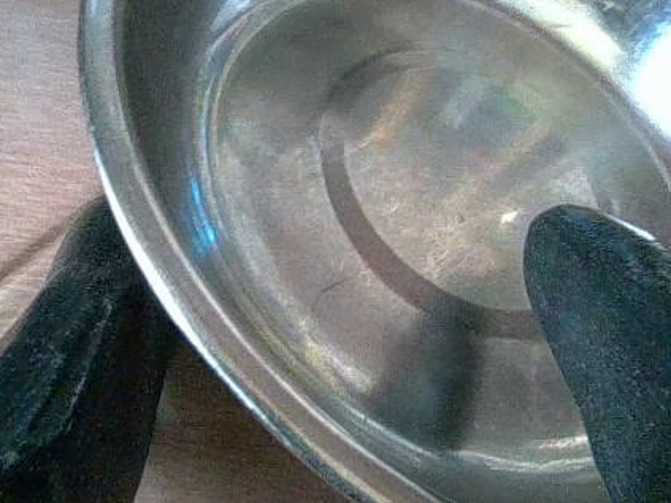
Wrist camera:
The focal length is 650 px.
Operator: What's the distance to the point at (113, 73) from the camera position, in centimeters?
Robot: Depth: 7.9cm.
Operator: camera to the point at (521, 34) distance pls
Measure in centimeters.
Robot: It's about 17.6cm away.
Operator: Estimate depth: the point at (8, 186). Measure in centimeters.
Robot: I'd estimate 11.2cm.
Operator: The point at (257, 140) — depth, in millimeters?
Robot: The camera is 130mm from the point at (257, 140).
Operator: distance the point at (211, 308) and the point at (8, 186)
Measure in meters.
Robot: Straight line: 0.066m.
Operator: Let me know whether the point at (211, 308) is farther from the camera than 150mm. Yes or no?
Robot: No
